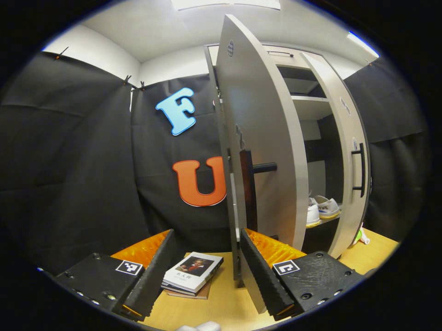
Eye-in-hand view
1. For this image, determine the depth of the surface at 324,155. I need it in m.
0.600 m
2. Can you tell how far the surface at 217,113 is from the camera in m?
0.333 m
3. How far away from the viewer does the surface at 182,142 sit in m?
0.846 m
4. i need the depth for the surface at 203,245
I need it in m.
0.808 m
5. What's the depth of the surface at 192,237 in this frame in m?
0.809 m
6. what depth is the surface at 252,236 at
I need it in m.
0.126 m
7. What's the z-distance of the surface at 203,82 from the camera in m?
0.834 m
